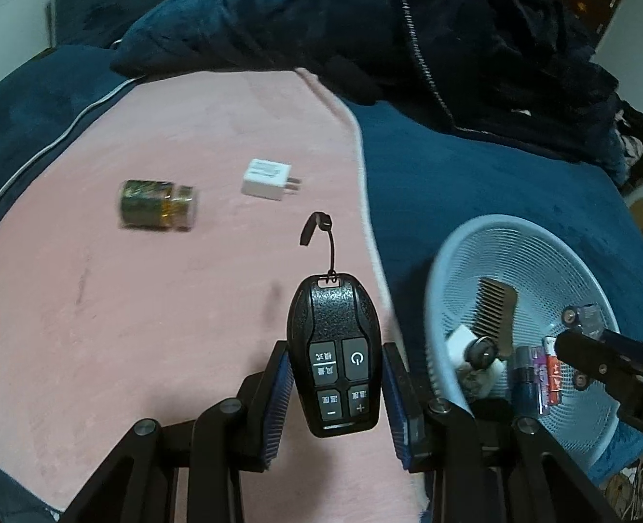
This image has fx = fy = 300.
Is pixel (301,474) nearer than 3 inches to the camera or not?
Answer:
nope
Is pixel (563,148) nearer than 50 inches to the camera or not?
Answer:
yep
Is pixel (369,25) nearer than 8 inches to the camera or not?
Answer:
nope
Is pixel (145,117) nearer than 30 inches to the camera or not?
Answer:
yep
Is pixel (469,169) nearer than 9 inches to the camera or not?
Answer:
nope
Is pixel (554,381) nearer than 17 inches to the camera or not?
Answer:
yep
